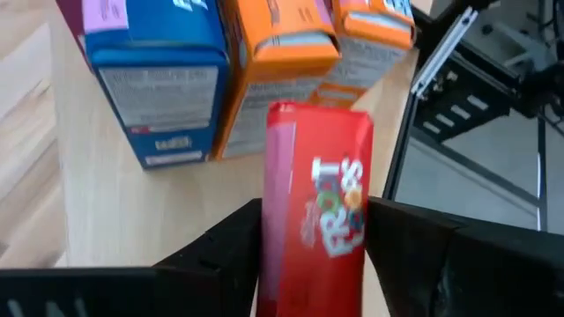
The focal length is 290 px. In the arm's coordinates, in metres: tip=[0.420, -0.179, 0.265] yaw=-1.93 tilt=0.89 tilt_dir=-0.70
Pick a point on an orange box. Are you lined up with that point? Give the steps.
Orange box: at (280, 52)
Where the gripper would land if it went straight down: (310, 211)
Error right in the picture: about -0.024 m
Error up in the picture: about 0.049 m
Picture right, in the arm's axes = (cos(yaw), sin(yaw)) = (cos(-1.93), sin(-1.93)) = (-0.352, -0.936)
Picture up, in the arm's axes = (-sin(yaw), cos(yaw)) = (0.936, -0.352)
Move = error right * picture right + error up * picture up = -0.024 * (-0.352, -0.936) + 0.049 * (0.936, -0.352) = (0.054, 0.005) m
Target = tip + move = (0.420, -0.179) + (0.054, 0.005) = (0.474, -0.174) m
Length of the move = sqrt(0.054^2 + 0.005^2) = 0.054 m
Lined up (within 0.02 m)? 0.054 >= 0.02, so no
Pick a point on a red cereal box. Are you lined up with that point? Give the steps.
Red cereal box: at (319, 204)
Where the gripper would land if it went straight down: (310, 211)
Error right in the picture: about -0.010 m (measured in the arm's xy plane; from this camera angle, the point appears right of the landing spot)
Error up in the picture: about -0.006 m (measured in the arm's xy plane; from this camera angle, the point appears above the landing spot)
Picture right, in the arm's axes = (cos(yaw), sin(yaw)) = (cos(-1.93), sin(-1.93)) = (-0.352, -0.936)
Picture up, in the arm's axes = (-sin(yaw), cos(yaw)) = (0.936, -0.352)
Move = error right * picture right + error up * picture up = -0.010 * (-0.352, -0.936) + (-0.006) * (0.936, -0.352) = (-0.002, 0.011) m
Target = tip + move = (0.420, -0.179) + (-0.002, 0.011) = (0.418, -0.168) m
Length of the move = sqrt((-0.002)^2 + 0.011^2) = 0.011 m
Lined up (within 0.02 m)? 0.011 < 0.02, so yes
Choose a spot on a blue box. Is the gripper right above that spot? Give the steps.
Blue box: at (157, 84)
Where the gripper would land if it went straight down: (310, 211)
Error right in the picture: about -0.062 m
Error up in the picture: about 0.037 m
Picture right, in the arm's axes = (cos(yaw), sin(yaw)) = (cos(-1.93), sin(-1.93)) = (-0.352, -0.936)
Picture up, in the arm's axes = (-sin(yaw), cos(yaw)) = (0.936, -0.352)
Move = error right * picture right + error up * picture up = -0.062 * (-0.352, -0.936) + 0.037 * (0.936, -0.352) = (0.056, 0.045) m
Target = tip + move = (0.420, -0.179) + (0.056, 0.045) = (0.476, -0.134) m
Length of the move = sqrt(0.056^2 + 0.045^2) = 0.072 m
Lined up (within 0.02 m)? 0.072 >= 0.02, so no
